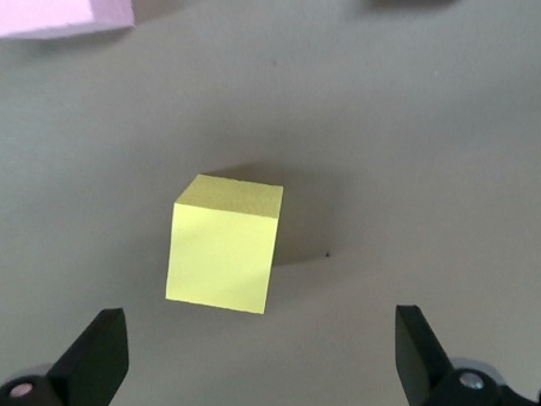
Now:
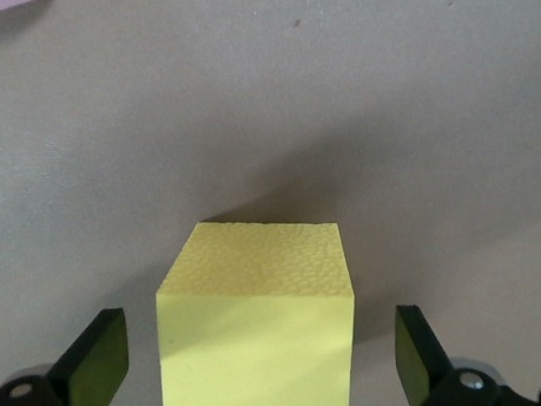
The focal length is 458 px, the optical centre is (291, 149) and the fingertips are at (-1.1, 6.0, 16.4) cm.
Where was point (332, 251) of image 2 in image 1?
[275, 199]
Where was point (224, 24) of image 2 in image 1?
[231, 58]
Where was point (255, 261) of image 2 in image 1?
[229, 197]
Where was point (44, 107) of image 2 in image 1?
[116, 92]
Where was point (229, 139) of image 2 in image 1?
[224, 127]
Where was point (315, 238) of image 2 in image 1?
[267, 192]
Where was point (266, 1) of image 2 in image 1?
[258, 48]
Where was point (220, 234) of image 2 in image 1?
[212, 181]
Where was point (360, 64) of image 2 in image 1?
[308, 92]
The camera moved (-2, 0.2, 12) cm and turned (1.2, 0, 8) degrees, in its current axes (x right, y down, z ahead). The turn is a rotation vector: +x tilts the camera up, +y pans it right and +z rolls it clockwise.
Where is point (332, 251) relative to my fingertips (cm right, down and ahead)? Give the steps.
Same point in image 1: (275, 199)
Lens distortion: small
Corrected for the turn = (275, 199) rotated by (-1.2, 0, -8) degrees = (283, 210)
Shift in x = 283 − 332 = -49 px
Pixels from centre = 283 − 291 = -8 px
Depth = (focal length × move right − pixels from centre × move ahead) / shift = (458 × (-2) − (-8) × 12) / (-49) = (-916 − (-96)) / (-49) = -820 / (-49) = 16.7 cm
Right of the camera = (x − centre x) × depth / focal length = (332 − 291) × 16.7 / 458 = 1.5 cm
Down from the camera = (y − centre y) × depth / focal length = (251 − 149) × 16.7 / 458 = 3.7 cm
Offset = (right, down, depth) − fingertips = (1.5, 3.7, 16.7) − (-1.1, 6.0, 16.4) = (2.6, -2.3, 0.3) cm
Is that point where the fingertips would close? no
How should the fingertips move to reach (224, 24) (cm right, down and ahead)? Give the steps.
Same point in image 1: (231, 58)
Lens distortion: small
Corrected for the turn = (231, 58) rotated by (-1.2, 0, -8) degrees = (220, 77)
Shift in y = 77 − 24 = 53 px
Pixels from centre = 77 − 149 = -72 px
Depth = (focal length × move down − pixels from centre × move ahead) / shift = (458 × 0.2 − (-72) × 12) / 53 = (91.6 − (-864)) / 53 = 955.6 / 53 = 18.0 cm
Right of the camera = (x − centre x) × depth / focal length = (224 − 291) × 18.0 / 458 = -2.6 cm
Down from the camera = (y − centre y) × depth / focal length = (24 − 149) × 18.0 / 458 = -4.9 cm
Offset = (right, down, depth) − fingertips = (-2.6, -4.9, 18.0) − (-1.1, 6.0, 16.4) = (-1.5, -10.9, 1.6) cm
Is that point where the fingertips would close? no
